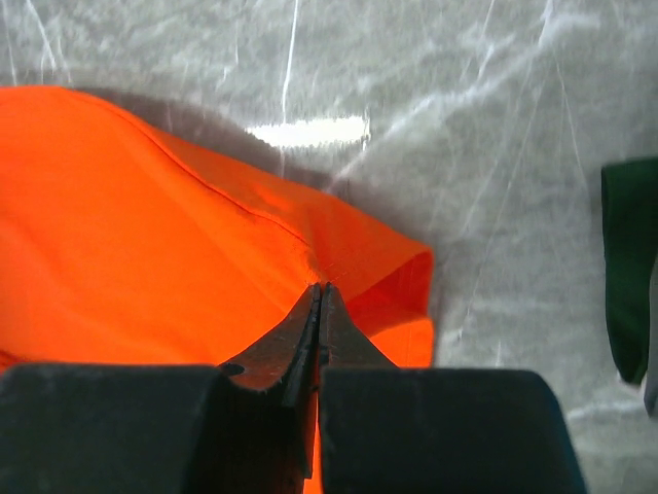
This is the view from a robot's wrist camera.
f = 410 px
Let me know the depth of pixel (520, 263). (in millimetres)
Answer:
Pixel (520, 263) sits about 205 mm away.
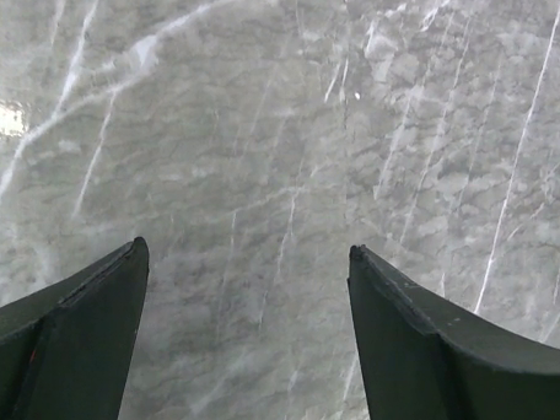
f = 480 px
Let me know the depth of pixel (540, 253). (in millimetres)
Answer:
Pixel (540, 253) sits about 353 mm away.
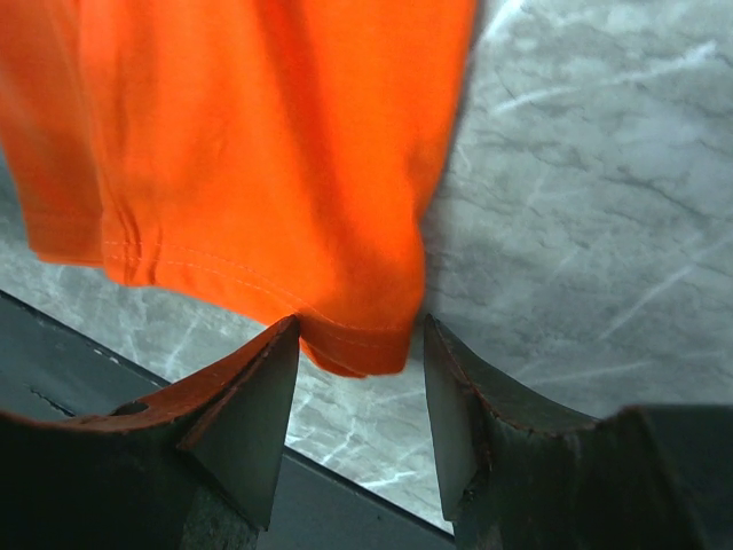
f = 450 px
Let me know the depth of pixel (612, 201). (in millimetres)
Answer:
Pixel (612, 201) sits about 112 mm away.
